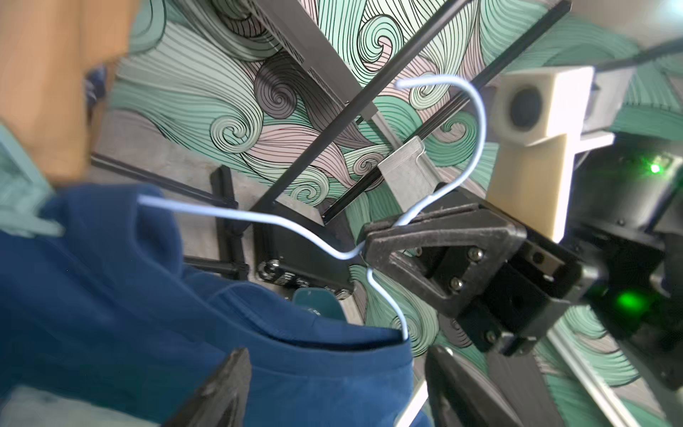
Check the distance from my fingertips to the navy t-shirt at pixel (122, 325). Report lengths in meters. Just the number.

0.106

